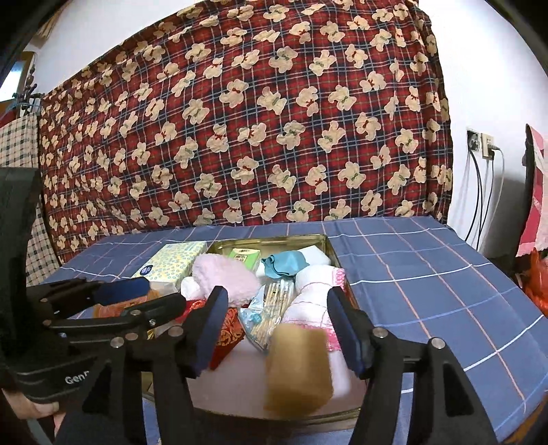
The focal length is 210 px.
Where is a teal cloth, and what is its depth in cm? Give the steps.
Location: (280, 265)
Edge pixels: (264, 270), (305, 260)
Size in pixels = sqrt((305 - 264)^2 + (270 - 260)^2) = 42 px
Real size: about 5.4 cm
Distance = focal length * real size / size in pixels = 210 * 5.4 / 42 = 27.0 cm
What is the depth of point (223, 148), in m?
0.491
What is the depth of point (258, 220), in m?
0.585
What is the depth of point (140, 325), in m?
0.092
